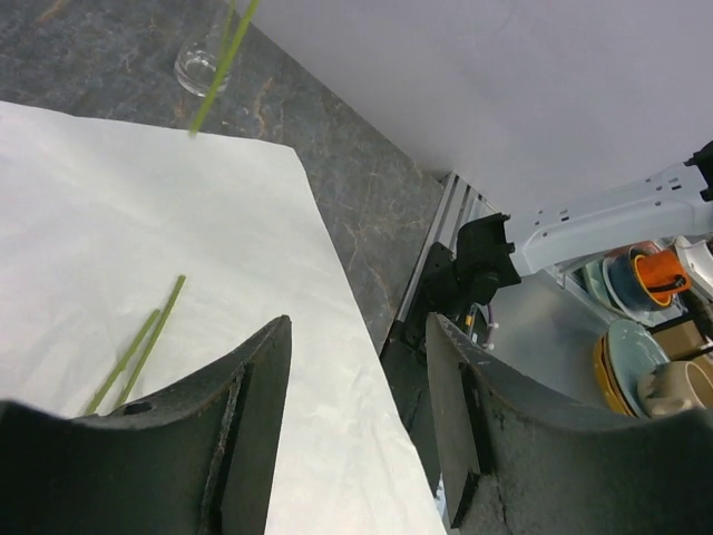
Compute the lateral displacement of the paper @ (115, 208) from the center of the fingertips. Left: 9.5 in.
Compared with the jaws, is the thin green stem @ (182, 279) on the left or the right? Left.
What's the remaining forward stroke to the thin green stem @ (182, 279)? 7.3 in.
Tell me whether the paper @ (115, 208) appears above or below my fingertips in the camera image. Above.
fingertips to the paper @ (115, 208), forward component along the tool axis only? 9.3 in.
